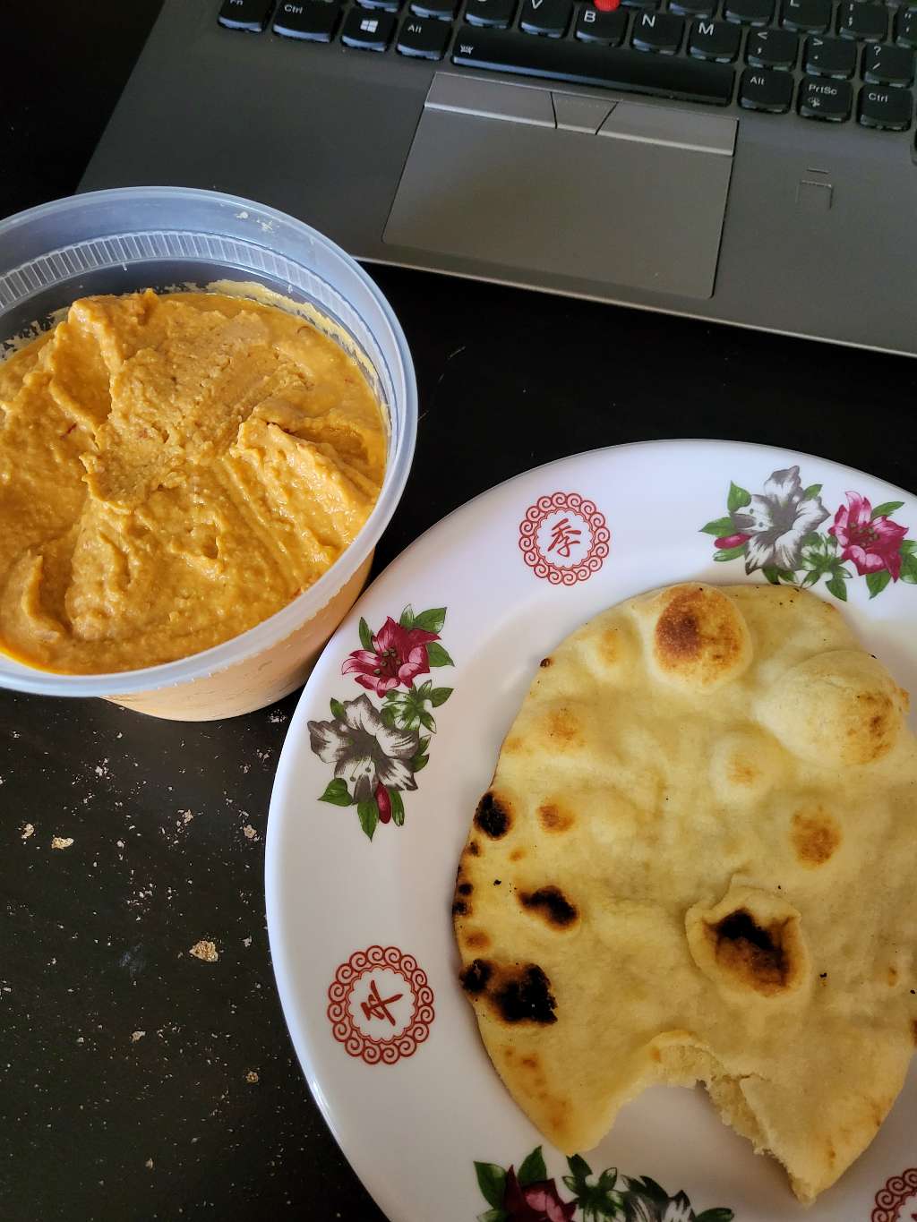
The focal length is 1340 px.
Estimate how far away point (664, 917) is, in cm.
31.9
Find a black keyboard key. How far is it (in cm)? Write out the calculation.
Pixel: (595, 65)
Opposite edges: (455, 46), (732, 87)
Size in the image = √((732 - 455)² + (87 - 46)²) = 280 px
Real size ≈ 8.9 cm
Depth = focal length · real size / size in the image = 1340 · 8.9 / 280 = 42.6 cm
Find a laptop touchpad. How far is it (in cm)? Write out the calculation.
Pixel: (566, 184)
Opposite edges: (405, 165), (725, 204)
Size in the image = √((725 - 405)² + (204 - 165)²) = 322 px
Real size ≈ 10.0 cm
Depth = focal length · real size / size in the image = 1340 · 10.0 / 322 = 41.6 cm
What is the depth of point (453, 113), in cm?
42.6
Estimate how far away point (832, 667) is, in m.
0.334
